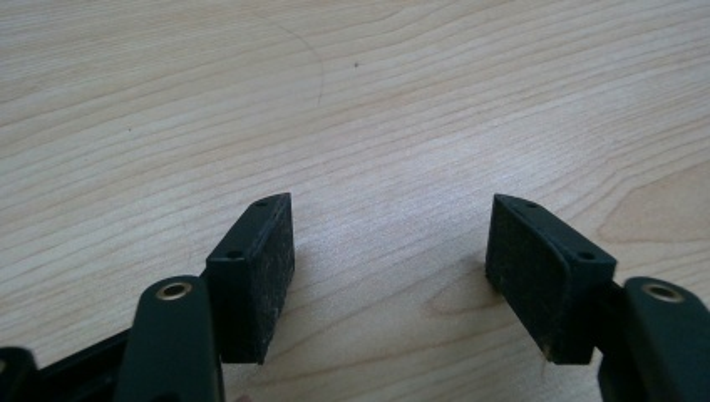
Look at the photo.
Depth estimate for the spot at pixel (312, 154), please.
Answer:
Maybe 15.8 cm.
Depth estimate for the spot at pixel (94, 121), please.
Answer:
Maybe 15.9 cm.
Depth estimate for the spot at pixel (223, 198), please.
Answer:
Maybe 14.6 cm.
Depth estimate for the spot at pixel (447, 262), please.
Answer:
Maybe 13.9 cm.
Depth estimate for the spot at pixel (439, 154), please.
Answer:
Maybe 16.1 cm.
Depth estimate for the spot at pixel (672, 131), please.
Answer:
Maybe 16.7 cm.
